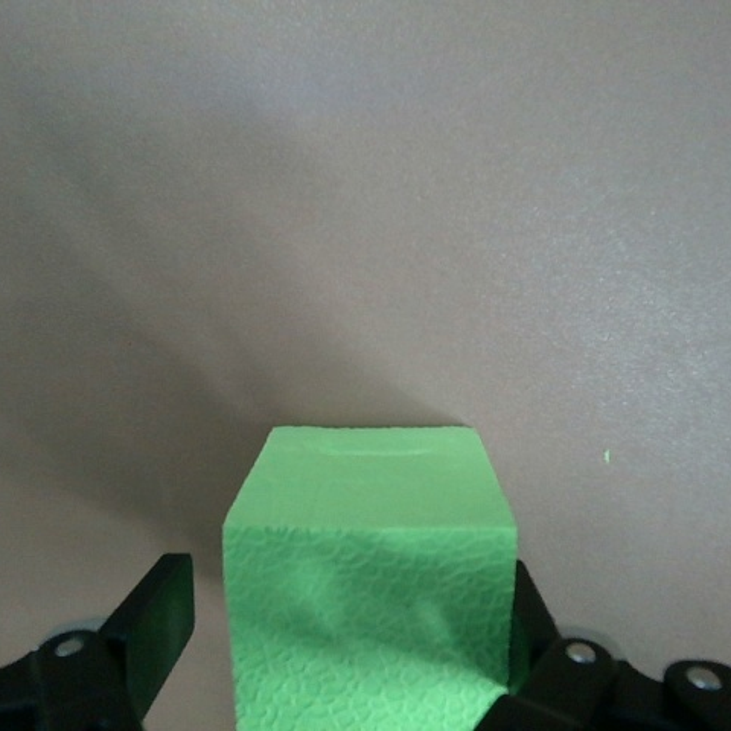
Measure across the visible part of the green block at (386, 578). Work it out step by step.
True size ≈ 5.8 cm
Opposite edges: (224, 578), (513, 578)
Size in pixels = 513 − 224 = 289 px
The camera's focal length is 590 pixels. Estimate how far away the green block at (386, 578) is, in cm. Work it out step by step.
Distance from the camera = focal length × true size ÷ size in pixels = 590 × 5.8 ÷ 289 = 11.8 cm
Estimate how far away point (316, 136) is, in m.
0.157
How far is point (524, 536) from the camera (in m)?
0.183
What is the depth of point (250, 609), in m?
0.119
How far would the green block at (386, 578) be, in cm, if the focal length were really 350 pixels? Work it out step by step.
Distance from the camera = focal length × true size ÷ size in pixels = 350 × 5.8 ÷ 289 = 7.0 cm
